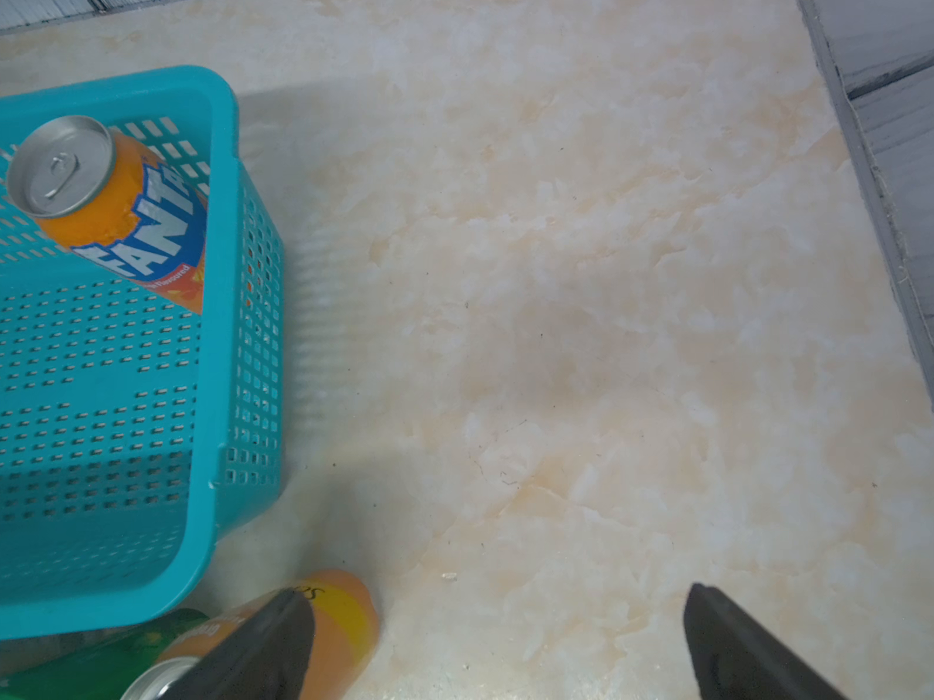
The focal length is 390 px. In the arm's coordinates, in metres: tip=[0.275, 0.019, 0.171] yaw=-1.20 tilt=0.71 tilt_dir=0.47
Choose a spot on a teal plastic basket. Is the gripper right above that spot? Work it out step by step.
Teal plastic basket: at (115, 400)
Where the gripper would land: (523, 520)
Gap right in the picture ~ -0.301 m
Gap up in the picture ~ 0.073 m
Picture right, in the arm's axes = (cos(yaw), sin(yaw)) = (cos(-1.20), sin(-1.20)) = (0.362, -0.932)
Picture up, in the arm's axes = (-sin(yaw), cos(yaw)) = (0.932, 0.362)
Move = gap right * picture right + gap up * picture up = -0.301 * (0.362, -0.932) + 0.073 * (0.932, 0.362) = (-0.041, 0.307) m
Target = tip + move = (0.275, 0.019) + (-0.041, 0.307) = (0.234, 0.326) m
Length of the move = sqrt((-0.041)**2 + 0.307**2) = 0.310 m
Lined up (within 0.02 m)? 0.310 >= 0.02, so no
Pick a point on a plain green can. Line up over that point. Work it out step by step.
Plain green can: at (91, 674)
Where the gripper would land: (523, 520)
Gap right in the picture ~ -0.198 m
Gap up in the picture ~ -0.059 m
Picture right, in the arm's axes = (cos(yaw), sin(yaw)) = (cos(-1.20), sin(-1.20)) = (0.362, -0.932)
Picture up, in the arm's axes = (-sin(yaw), cos(yaw)) = (0.932, 0.362)
Move = gap right * picture right + gap up * picture up = -0.198 * (0.362, -0.932) + (-0.059) * (0.932, 0.362) = (-0.127, 0.163) m
Target = tip + move = (0.275, 0.019) + (-0.127, 0.163) = (0.148, 0.182) m
Length of the move = sqrt((-0.127)**2 + 0.163**2) = 0.207 m
Already lined up (within 0.02 m)? 0.207 >= 0.02, so no
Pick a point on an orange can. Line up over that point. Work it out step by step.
Orange can: at (111, 203)
Where the gripper would land: (523, 520)
Gap right in the picture ~ -0.196 m
Gap up in the picture ~ 0.144 m
Picture right, in the arm's axes = (cos(yaw), sin(yaw)) = (cos(-1.20), sin(-1.20)) = (0.362, -0.932)
Picture up, in the arm's axes = (-sin(yaw), cos(yaw)) = (0.932, 0.362)
Move = gap right * picture right + gap up * picture up = -0.196 * (0.362, -0.932) + 0.144 * (0.932, 0.362) = (0.063, 0.235) m
Target = tip + move = (0.275, 0.019) + (0.063, 0.235) = (0.338, 0.254) m
Length of the move = sqrt(0.063**2 + 0.235**2) = 0.243 m
Already lined up (within 0.02 m)? 0.243 >= 0.02, so no
